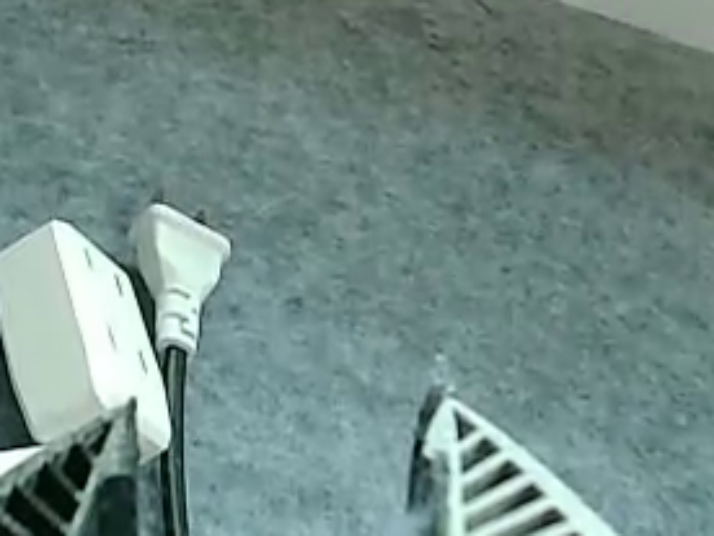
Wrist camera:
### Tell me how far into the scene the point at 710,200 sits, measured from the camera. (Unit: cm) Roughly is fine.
39 cm

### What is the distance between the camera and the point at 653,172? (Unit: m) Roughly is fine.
0.39 m

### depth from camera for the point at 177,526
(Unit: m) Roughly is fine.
0.22 m

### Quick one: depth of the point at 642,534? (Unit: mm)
270 mm

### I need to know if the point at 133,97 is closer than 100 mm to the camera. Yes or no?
no

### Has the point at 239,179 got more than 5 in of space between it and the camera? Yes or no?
yes

